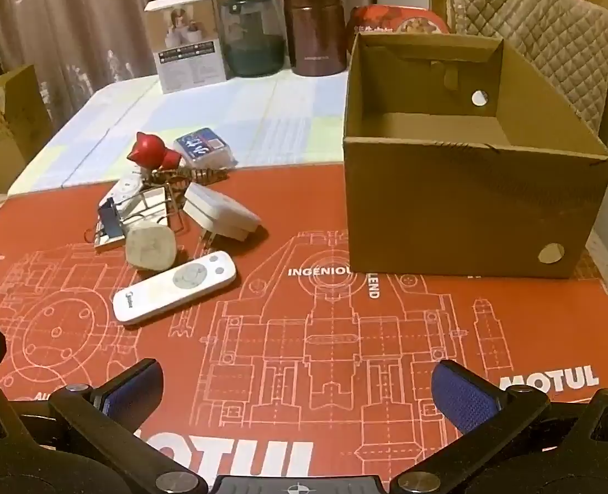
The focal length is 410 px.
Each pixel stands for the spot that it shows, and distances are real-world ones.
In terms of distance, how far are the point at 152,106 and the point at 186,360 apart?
0.579 m

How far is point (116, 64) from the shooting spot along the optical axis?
1.620 metres

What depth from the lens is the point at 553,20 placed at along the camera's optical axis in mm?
671

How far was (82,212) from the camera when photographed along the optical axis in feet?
1.640

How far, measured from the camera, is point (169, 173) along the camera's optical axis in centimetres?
50.6

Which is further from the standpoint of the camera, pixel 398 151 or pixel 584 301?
pixel 584 301

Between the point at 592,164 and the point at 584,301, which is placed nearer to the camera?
the point at 592,164

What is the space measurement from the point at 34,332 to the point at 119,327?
10.3 cm

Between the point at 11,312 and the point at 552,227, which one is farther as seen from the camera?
the point at 11,312

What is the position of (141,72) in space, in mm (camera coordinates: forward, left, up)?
(1661, 728, 796)

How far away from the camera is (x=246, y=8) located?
0.680 meters

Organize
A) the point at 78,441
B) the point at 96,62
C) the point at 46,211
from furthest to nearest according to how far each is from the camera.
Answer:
1. the point at 96,62
2. the point at 46,211
3. the point at 78,441

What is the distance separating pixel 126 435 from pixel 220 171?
476mm

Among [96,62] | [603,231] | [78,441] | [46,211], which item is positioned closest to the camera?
[78,441]

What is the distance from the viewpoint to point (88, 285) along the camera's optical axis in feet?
1.283

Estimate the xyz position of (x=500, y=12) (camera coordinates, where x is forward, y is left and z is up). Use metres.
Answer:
(0.687, -0.404, 0.485)

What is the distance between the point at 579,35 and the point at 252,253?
853 millimetres

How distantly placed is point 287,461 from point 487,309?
0.675 feet

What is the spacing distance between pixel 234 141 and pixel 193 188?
0.680 feet

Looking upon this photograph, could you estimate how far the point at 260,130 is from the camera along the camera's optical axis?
601mm

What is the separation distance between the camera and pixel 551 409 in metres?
0.077

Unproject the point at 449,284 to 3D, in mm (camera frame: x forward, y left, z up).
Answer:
(353, -130, -32)

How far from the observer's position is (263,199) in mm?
473
